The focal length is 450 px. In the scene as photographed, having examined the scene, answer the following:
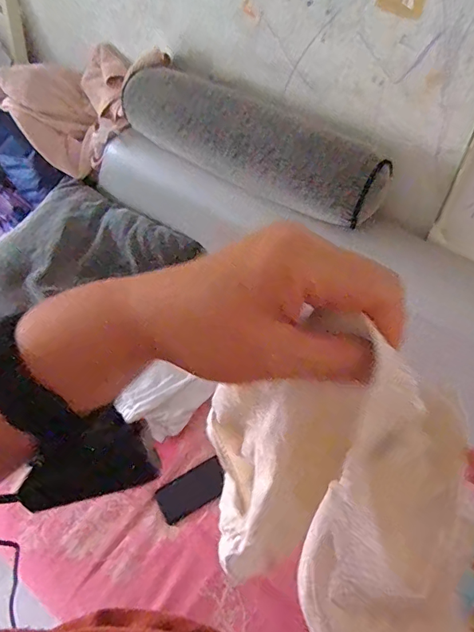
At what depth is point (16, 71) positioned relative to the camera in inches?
46.38

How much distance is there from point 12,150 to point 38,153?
0.07 meters

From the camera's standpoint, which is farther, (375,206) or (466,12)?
(375,206)

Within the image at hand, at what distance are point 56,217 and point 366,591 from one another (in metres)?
1.14

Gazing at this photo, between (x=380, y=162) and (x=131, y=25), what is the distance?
2.355ft

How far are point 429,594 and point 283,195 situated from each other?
73.6 cm

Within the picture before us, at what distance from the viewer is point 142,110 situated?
1.00 m

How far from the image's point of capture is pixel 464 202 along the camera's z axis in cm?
80.8

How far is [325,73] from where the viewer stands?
84.3 centimetres

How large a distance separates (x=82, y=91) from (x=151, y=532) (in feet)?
3.61

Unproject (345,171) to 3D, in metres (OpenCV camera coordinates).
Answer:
(0.196, -0.261, 0.811)

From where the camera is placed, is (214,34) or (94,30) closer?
(214,34)

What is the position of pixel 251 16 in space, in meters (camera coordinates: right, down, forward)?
(0.028, -0.576, 0.866)

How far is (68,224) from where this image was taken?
3.801 feet

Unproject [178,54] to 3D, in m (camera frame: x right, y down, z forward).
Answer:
(-0.133, -0.600, 1.032)

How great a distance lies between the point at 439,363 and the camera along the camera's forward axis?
0.96 meters

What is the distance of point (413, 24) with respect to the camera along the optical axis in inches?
27.85

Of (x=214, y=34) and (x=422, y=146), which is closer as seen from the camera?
(x=422, y=146)

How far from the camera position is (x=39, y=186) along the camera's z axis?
4.028 feet

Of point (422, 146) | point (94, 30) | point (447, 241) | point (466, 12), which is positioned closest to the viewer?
point (466, 12)

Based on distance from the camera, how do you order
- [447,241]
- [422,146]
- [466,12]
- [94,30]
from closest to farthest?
[466,12], [422,146], [447,241], [94,30]

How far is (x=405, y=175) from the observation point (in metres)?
0.83

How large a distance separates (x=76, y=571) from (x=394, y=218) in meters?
0.89
